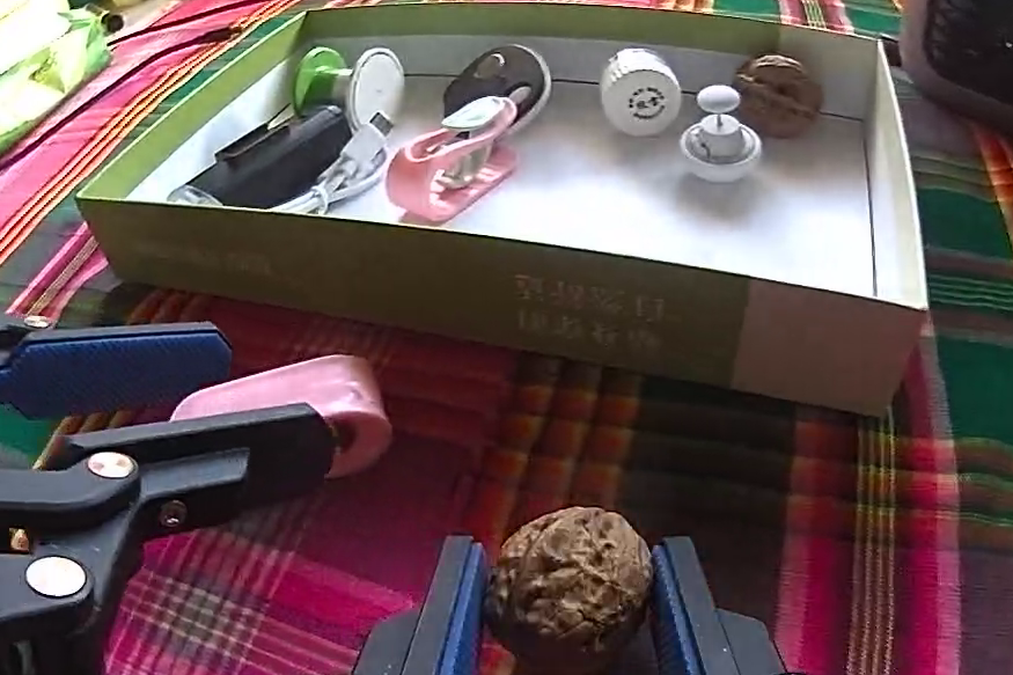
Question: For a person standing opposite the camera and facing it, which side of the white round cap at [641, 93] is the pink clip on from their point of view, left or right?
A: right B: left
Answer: A

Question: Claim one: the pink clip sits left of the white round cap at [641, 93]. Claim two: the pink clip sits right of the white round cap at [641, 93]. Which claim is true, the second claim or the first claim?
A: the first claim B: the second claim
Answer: A

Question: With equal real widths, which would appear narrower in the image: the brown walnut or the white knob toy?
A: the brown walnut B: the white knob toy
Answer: B

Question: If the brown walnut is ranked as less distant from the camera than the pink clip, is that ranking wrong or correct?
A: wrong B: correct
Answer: B

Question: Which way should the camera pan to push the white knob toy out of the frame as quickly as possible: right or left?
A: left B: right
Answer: A

